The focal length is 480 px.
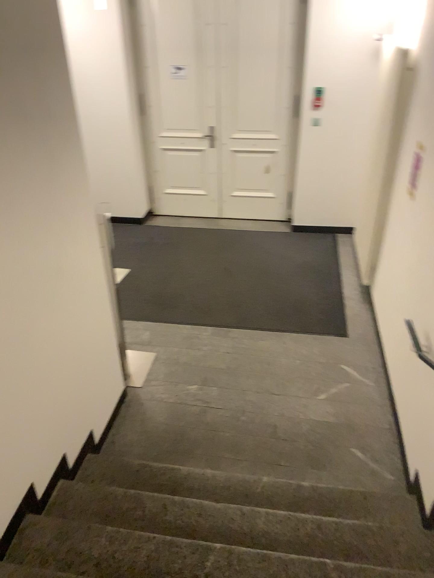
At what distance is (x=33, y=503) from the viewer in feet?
7.56

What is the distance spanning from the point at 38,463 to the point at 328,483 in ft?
5.25

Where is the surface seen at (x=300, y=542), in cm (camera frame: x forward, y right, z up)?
(221, 39, -120)

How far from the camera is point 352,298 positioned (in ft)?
15.0

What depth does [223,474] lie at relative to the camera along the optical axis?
2.81 metres

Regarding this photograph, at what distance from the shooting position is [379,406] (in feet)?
11.1

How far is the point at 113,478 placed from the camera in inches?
105

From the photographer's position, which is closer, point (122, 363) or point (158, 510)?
point (158, 510)

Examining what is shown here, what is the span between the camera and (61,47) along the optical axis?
88.5 inches

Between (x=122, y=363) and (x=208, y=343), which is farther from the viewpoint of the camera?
(x=208, y=343)

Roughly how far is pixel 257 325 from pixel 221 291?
0.66m

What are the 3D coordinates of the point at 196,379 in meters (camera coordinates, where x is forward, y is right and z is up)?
(3.67, -0.15, -0.74)

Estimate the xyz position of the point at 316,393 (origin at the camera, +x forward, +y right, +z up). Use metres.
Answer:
(3.52, 0.74, -0.81)

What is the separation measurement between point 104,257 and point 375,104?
2358 millimetres

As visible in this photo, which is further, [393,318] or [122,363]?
[122,363]

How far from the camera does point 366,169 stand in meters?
3.98

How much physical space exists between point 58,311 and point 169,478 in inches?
44.7

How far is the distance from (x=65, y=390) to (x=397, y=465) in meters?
1.98

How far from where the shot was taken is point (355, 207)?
4336 mm

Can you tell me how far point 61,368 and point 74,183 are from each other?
0.96 m

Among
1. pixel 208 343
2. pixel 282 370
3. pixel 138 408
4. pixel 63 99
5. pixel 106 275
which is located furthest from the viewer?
pixel 208 343

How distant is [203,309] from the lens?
14.6ft

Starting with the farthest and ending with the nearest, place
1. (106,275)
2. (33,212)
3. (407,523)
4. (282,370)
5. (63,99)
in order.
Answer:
(282,370), (106,275), (407,523), (63,99), (33,212)
